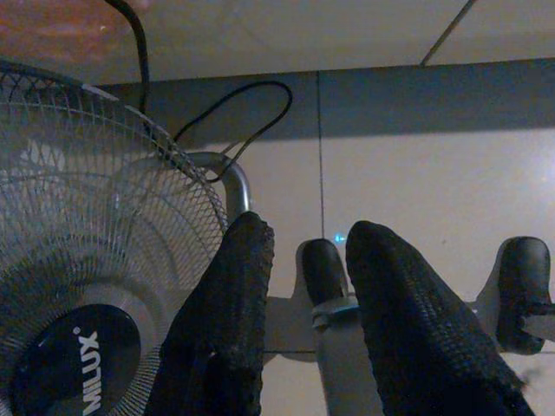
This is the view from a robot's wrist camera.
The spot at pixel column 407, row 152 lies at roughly 62.4 cm from the camera.
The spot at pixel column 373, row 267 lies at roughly 8.1 cm from the camera.
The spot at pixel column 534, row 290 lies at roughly 56.0 cm from the camera.
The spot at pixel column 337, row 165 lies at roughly 63.2 cm from the camera.
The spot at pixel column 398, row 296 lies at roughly 6.9 cm from the camera.
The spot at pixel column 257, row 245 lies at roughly 8.3 cm from the camera.
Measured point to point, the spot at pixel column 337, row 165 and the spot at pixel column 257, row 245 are 56.6 cm apart.
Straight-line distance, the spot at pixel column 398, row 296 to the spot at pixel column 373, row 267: 1.3 cm.
